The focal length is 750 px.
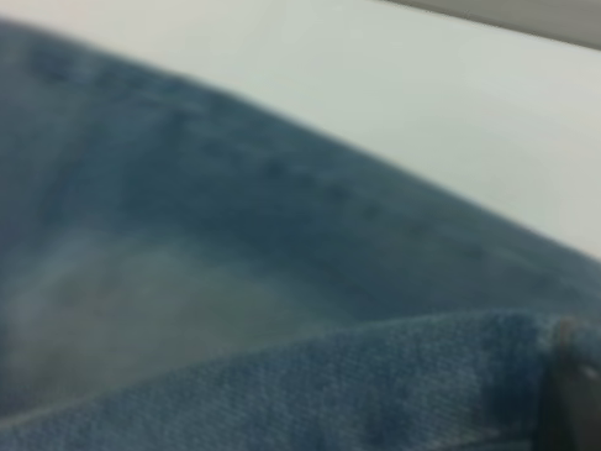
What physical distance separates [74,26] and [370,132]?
0.568ft

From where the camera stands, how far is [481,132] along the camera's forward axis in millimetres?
349

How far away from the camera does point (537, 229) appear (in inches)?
12.90

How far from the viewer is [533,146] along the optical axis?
0.343 meters

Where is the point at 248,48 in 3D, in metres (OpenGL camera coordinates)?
(-0.026, 0.090, -0.384)

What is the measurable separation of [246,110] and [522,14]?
0.168 m

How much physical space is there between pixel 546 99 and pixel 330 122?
0.102 meters

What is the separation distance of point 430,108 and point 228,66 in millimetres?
104

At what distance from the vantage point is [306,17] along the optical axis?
38.7 centimetres

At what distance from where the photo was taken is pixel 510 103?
35.4 centimetres

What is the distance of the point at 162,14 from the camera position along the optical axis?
1.311ft

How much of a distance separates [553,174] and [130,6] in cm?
23.5

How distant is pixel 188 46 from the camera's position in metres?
0.390

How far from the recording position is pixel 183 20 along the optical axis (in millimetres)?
396

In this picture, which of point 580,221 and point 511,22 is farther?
point 511,22

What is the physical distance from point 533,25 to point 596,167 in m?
0.118

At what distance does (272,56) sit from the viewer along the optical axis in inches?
14.98

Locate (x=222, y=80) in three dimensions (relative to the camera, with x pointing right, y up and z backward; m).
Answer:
(-0.039, 0.073, -0.380)

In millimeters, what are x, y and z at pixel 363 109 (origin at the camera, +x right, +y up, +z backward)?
(30, 56, -362)
